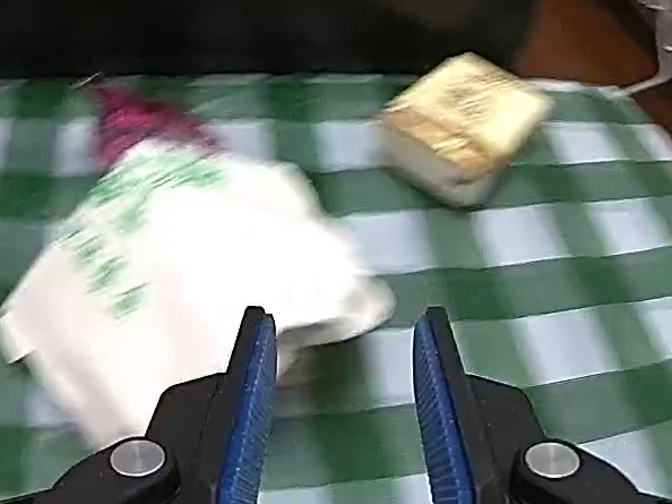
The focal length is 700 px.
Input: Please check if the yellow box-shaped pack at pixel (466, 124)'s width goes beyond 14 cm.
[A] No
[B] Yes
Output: [A]
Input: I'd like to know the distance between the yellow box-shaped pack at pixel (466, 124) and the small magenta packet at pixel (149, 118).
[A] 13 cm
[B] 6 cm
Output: [A]
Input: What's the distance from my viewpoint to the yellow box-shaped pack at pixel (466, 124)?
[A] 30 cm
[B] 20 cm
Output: [A]
